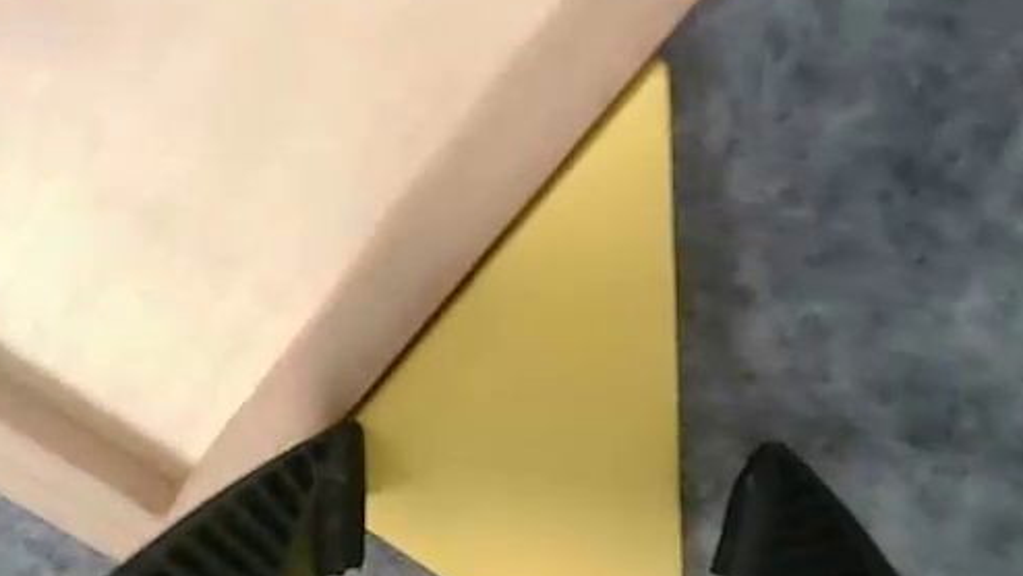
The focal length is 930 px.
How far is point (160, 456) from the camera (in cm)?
12.6
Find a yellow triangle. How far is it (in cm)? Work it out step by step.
Location: (574, 407)
Endpoints: (365, 404), (677, 396)
Size in the image = √((677 - 365)² + (404 - 396)²) = 312 px
Actual size ≈ 4.0 cm
Distance from the camera = focal length × actual size / size in the image = 930 × 4.0 / 312 = 11.9 cm
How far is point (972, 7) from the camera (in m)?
0.109
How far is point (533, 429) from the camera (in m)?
0.120
